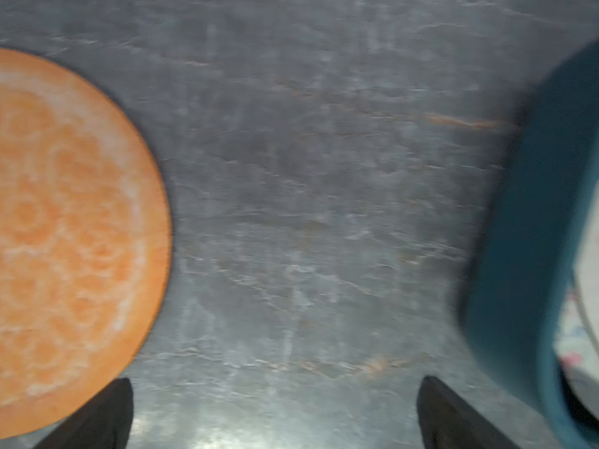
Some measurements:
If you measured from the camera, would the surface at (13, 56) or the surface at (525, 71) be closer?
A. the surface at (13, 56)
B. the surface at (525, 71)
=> A
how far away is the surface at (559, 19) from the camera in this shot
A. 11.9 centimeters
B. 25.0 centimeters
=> B
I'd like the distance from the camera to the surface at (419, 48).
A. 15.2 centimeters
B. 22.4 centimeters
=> B
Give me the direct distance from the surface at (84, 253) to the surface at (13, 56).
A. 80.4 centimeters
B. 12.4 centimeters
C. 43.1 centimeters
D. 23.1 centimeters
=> B
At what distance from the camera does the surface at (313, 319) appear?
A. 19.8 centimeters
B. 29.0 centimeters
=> A
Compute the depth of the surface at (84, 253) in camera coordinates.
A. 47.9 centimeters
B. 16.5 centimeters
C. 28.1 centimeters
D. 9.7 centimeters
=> B
